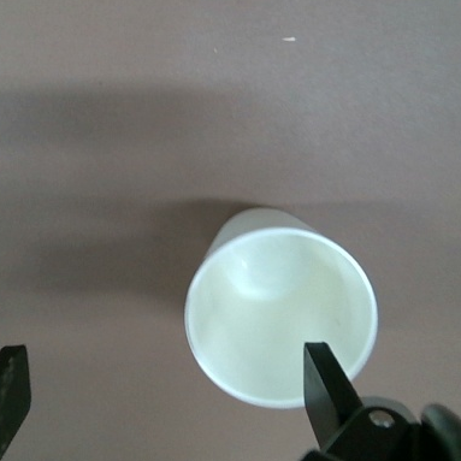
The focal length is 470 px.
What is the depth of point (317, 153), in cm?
25.4
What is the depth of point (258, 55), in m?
0.248
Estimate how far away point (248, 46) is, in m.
0.247
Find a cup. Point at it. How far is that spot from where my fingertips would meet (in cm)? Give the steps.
Where the fingertips would meet: pixel (166, 350), depth ≈ 16.4 cm
Cup: pixel (275, 288), depth ≈ 26.5 cm
Forward = object depth - fingertip depth = 26.5 - 16.4 = 10.1 cm
Right of the fingertips ≈ 5.5 cm
Down from the fingertips ≈ 0.1 cm
Distance = √(forward² + right² + down²) = √(10.1² + 5.5² + 0.1²) = 11.5 cm
